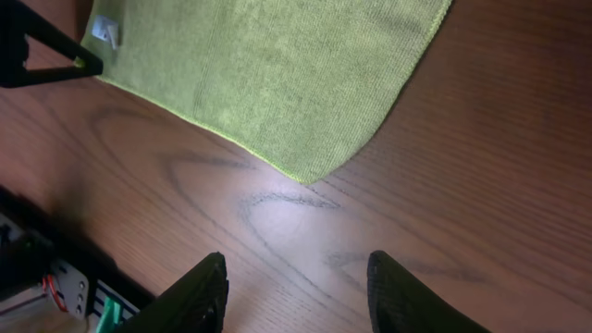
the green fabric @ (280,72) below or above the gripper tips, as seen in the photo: Above
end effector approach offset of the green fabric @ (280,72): 0.175 metres
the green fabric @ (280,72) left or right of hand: Left
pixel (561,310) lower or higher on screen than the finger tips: Lower
